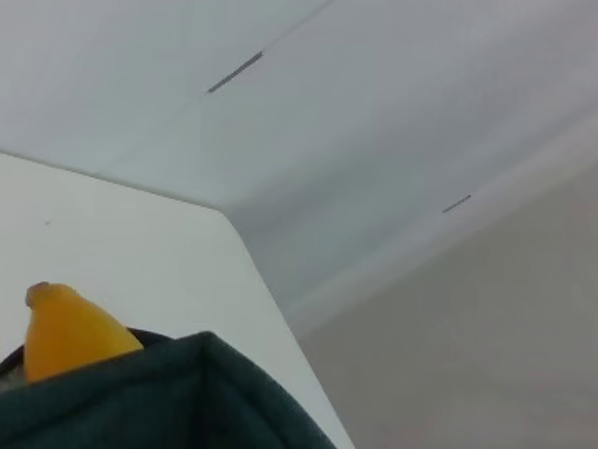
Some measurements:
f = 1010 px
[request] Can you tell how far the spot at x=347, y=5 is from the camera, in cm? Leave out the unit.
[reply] 63.9
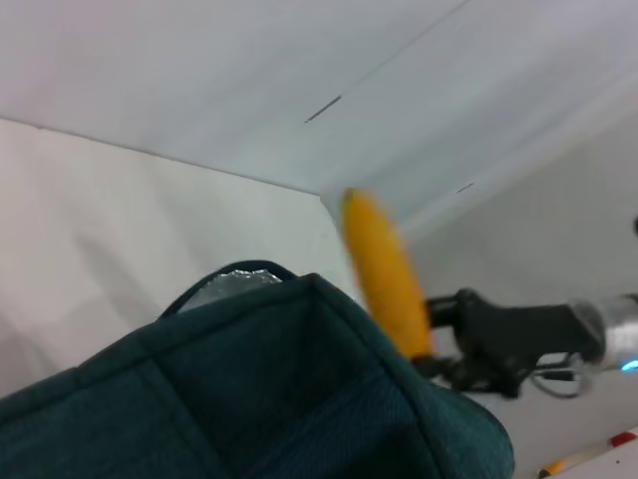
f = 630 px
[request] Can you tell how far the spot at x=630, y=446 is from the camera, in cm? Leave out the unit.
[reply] 137.8
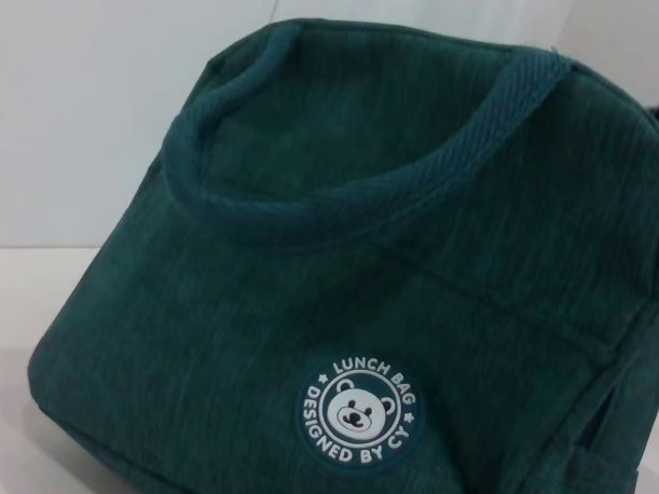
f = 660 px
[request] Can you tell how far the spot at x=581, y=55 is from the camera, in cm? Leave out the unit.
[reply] 137.0
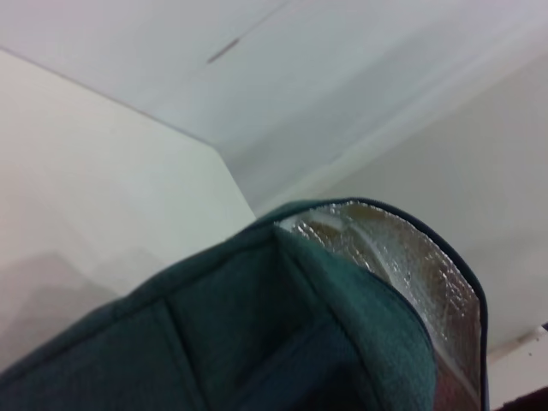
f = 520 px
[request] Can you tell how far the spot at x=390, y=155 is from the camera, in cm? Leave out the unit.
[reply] 144.9
